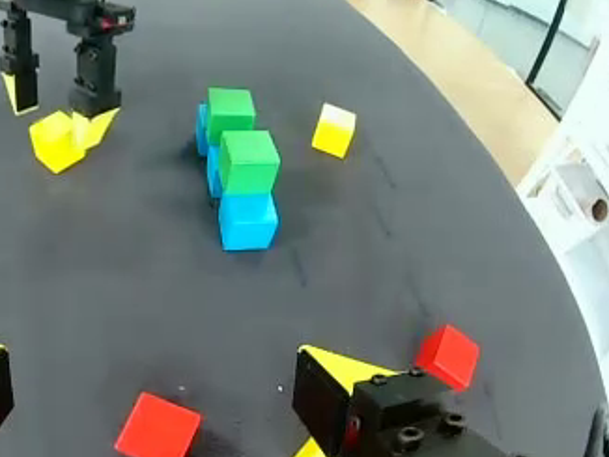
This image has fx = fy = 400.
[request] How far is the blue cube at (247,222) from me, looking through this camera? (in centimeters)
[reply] ~24cm
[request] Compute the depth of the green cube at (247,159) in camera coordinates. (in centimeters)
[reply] ~23cm
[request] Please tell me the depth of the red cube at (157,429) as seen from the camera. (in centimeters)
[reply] ~15cm
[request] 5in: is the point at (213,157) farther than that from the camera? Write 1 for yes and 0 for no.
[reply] 1
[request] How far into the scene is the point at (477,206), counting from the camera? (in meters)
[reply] ~0.37m
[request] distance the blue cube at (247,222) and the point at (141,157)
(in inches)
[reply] ~4in
